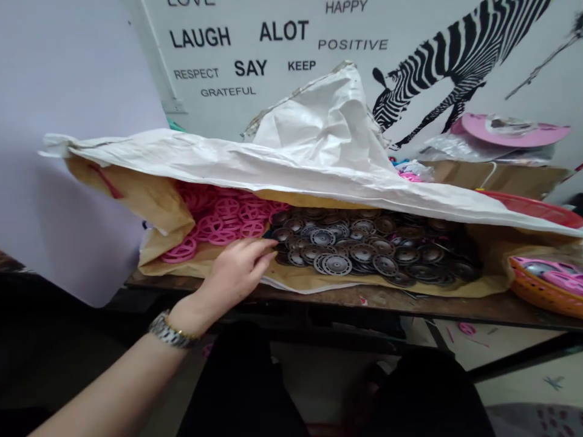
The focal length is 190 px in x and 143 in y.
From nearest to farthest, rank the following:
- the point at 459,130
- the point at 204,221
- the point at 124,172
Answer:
the point at 124,172, the point at 204,221, the point at 459,130

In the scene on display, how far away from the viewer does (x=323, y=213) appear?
1.632 ft

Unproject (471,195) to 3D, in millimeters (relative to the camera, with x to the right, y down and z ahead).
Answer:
(289, -49, 301)

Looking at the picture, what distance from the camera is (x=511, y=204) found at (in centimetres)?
65.0

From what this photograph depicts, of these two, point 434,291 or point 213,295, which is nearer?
point 213,295

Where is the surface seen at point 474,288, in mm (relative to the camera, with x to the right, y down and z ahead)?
(335, 170, 339)

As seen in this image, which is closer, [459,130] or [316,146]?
[316,146]

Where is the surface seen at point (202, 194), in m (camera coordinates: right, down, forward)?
(-0.259, -0.095, 0.577)

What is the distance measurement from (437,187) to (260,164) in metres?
0.263

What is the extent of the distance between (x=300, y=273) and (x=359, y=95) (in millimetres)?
690

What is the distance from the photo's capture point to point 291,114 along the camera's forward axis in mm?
776

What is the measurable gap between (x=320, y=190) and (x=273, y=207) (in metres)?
0.349

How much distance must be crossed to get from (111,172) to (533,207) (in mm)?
1057

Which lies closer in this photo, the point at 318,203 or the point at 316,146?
the point at 318,203

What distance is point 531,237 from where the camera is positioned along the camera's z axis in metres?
0.334

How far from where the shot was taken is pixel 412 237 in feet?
1.426

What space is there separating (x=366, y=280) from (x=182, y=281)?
351 mm

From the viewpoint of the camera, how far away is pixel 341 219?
47.6cm

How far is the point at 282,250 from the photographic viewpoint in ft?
1.485

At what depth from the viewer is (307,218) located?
505 mm

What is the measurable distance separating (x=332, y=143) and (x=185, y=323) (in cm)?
63.0

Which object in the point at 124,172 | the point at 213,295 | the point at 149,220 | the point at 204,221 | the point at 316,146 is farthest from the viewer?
the point at 316,146

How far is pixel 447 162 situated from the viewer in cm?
97.4
